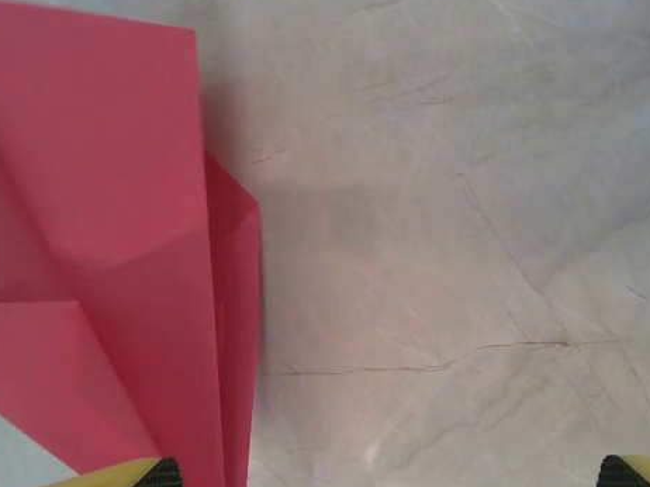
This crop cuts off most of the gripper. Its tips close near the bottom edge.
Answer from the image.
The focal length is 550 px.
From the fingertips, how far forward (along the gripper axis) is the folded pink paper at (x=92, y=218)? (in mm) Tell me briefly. 82 millimeters in the pointing direction.
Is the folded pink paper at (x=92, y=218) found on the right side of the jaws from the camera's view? no
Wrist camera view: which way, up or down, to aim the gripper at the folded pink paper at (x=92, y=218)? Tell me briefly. Up, toward the folded pink paper at (x=92, y=218).
